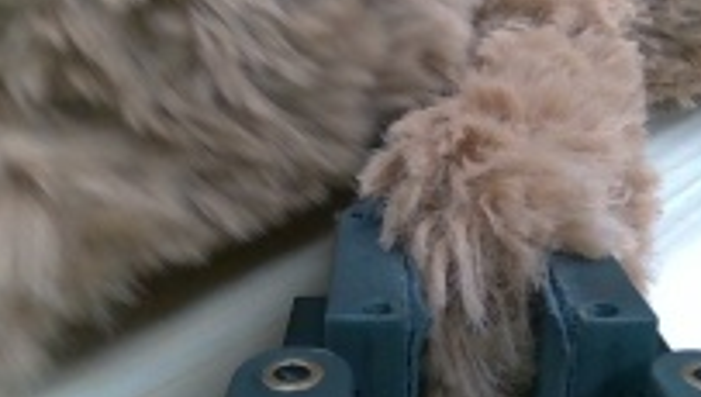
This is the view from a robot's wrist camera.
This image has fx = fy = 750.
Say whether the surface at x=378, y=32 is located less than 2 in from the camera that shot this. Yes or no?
No.
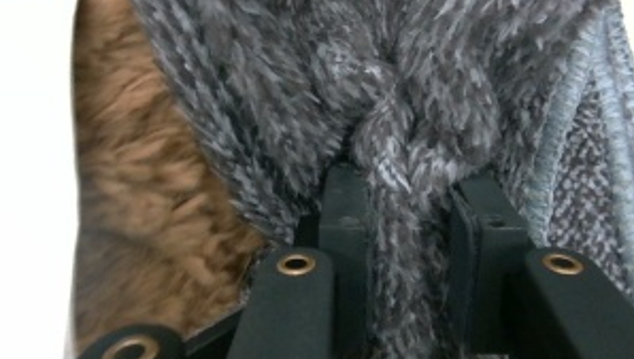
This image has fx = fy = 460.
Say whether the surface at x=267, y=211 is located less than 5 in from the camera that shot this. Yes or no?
Yes.
